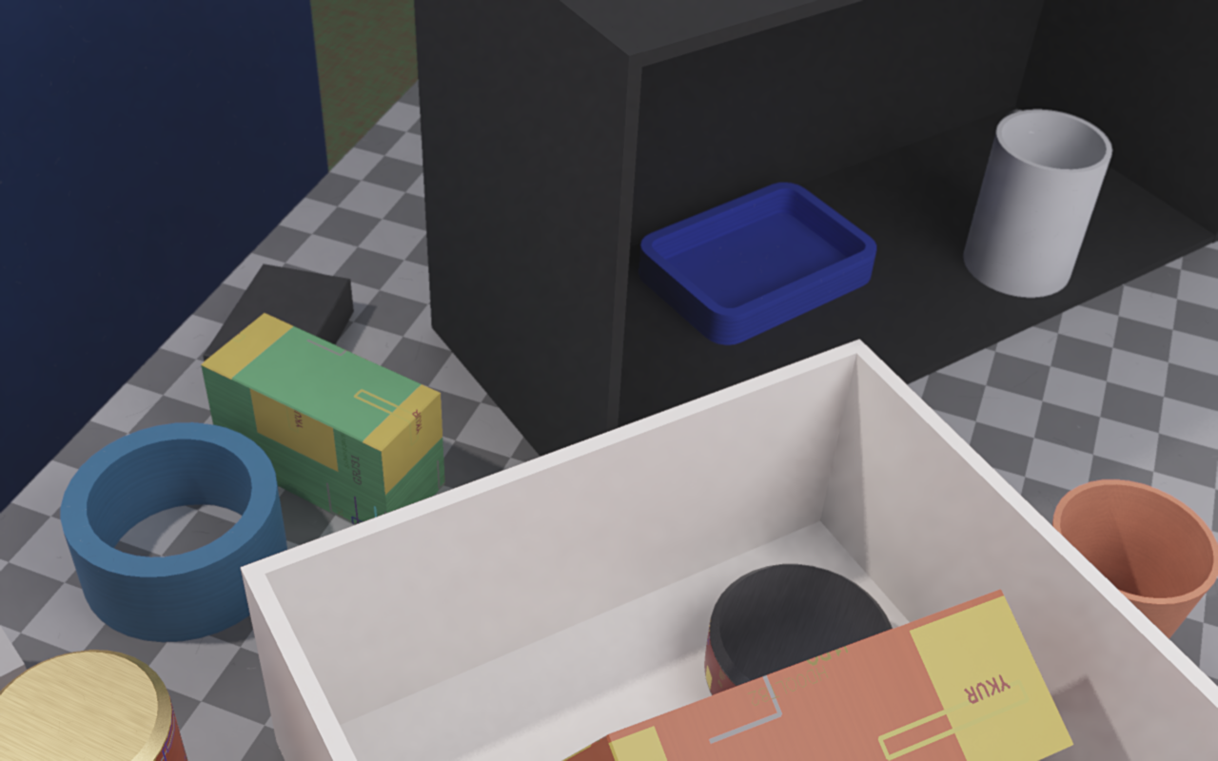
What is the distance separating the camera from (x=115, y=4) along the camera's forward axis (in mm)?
1040

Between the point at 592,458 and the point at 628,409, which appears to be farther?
the point at 628,409

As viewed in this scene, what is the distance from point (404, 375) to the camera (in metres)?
0.81

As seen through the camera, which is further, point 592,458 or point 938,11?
point 938,11

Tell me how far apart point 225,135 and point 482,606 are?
2.399ft

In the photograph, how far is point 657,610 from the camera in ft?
2.26

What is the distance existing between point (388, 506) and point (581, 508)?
12.3cm

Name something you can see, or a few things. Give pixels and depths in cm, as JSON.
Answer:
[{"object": "tray", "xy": [756, 262], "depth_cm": 88.5}]

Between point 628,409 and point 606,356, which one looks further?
point 628,409

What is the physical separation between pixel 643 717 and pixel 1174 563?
0.836 feet

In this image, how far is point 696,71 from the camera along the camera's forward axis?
83.6cm

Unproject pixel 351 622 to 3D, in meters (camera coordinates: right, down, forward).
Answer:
(-0.108, 0.101, 0.591)

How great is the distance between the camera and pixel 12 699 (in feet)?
1.63

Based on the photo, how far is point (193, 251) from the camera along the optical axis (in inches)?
48.53

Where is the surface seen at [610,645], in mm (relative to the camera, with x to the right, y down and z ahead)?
(1, 126, 671)

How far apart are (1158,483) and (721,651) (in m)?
0.29

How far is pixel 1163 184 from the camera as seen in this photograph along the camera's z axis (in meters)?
0.95

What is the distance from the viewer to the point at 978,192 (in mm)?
958
